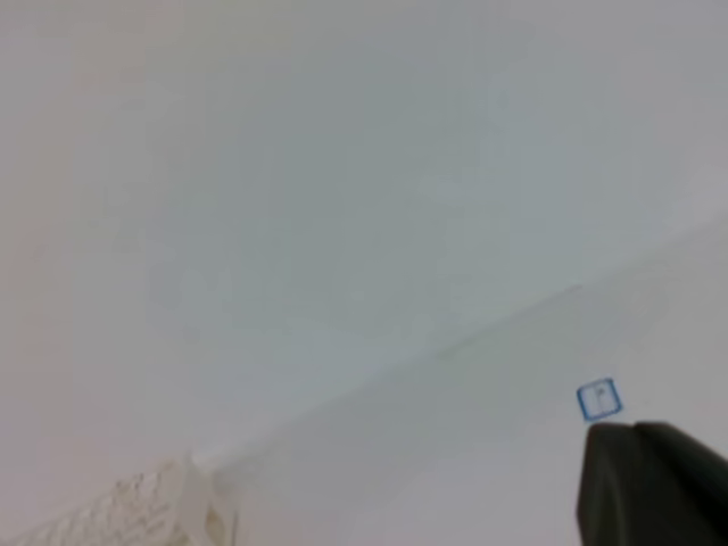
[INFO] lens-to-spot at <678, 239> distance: 58 centimetres
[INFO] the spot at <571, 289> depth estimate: 59 centimetres
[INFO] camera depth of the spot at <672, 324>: 50 centimetres
